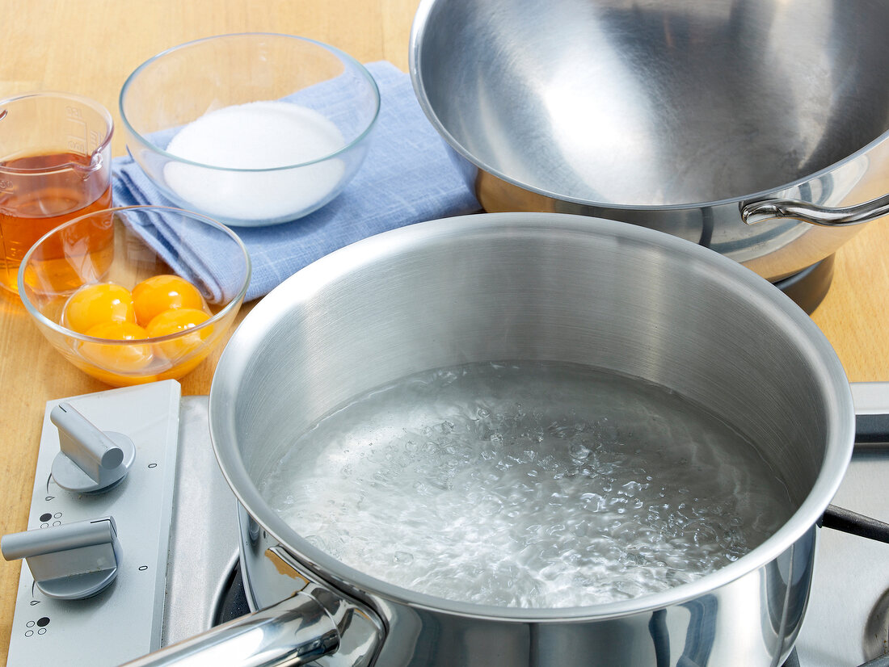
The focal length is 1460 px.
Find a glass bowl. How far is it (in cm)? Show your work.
Position in the image: (250, 125)
Endpoints: (124, 127), (374, 122)
Size in pixels = √((374 - 124)² + (127 - 122)²) = 250 px
True size ≈ 14.6 cm
Distance from the camera = focal length · true size / size in pixels = 1460 · 14.6 / 250 = 85.3 cm
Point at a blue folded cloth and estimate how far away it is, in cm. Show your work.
Position in the image: (347, 219)
Endpoints: (156, 248), (449, 160)
Size in pixels = √((449 - 156)² + (248 - 160)²) = 306 px
True size ≈ 17.5 cm
Distance from the camera = focal length · true size / size in pixels = 1460 · 17.5 / 306 = 83.5 cm
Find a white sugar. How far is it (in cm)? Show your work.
Position in the image: (256, 151)
Endpoints: (163, 169), (343, 145)
Size in pixels = √((343 - 163)² + (169 - 145)²) = 182 px
True size ≈ 10.1 cm
Distance from the camera = focal length · true size / size in pixels = 1460 · 10.1 / 182 = 81.0 cm
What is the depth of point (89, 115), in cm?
82.2
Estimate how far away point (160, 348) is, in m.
0.72
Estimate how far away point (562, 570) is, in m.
0.58
